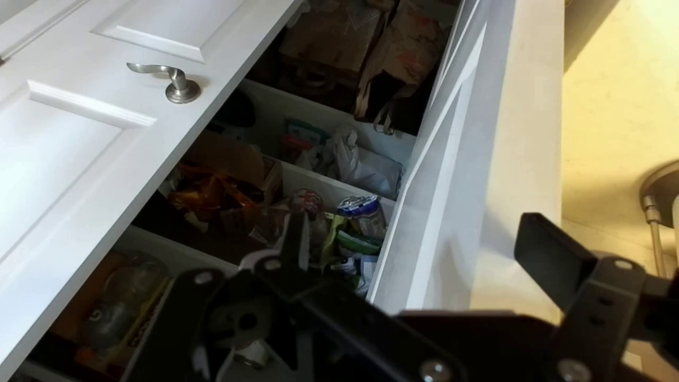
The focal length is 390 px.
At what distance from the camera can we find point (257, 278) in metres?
0.110

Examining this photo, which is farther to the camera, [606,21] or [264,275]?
[606,21]

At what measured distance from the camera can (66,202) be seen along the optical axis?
2.114 ft

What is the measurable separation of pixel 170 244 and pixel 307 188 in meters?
0.419

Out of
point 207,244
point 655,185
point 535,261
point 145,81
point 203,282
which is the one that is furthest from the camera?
point 207,244

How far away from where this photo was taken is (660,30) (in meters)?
0.461

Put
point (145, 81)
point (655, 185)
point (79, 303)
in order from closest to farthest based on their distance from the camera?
point (655, 185) → point (145, 81) → point (79, 303)

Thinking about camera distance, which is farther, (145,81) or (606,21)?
(145,81)

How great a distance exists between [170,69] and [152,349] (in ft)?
2.698

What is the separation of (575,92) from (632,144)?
0.131 m

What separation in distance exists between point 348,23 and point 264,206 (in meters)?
0.826

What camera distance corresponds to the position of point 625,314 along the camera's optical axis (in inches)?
3.47

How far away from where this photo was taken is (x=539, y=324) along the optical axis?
0.307ft

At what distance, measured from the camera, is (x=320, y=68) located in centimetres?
147.0

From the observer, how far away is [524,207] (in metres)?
0.192

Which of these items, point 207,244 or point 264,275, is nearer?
point 264,275

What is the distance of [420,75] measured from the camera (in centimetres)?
121.1

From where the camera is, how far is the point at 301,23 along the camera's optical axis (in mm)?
1526

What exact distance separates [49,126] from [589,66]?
0.918 metres

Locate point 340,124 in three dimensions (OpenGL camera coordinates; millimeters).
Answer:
(-6, 247, -1439)

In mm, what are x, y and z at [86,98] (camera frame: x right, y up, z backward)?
(-518, 189, -791)

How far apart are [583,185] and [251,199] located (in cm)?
82.9

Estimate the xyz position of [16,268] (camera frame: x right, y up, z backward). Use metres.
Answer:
(-0.480, -0.113, -0.573)
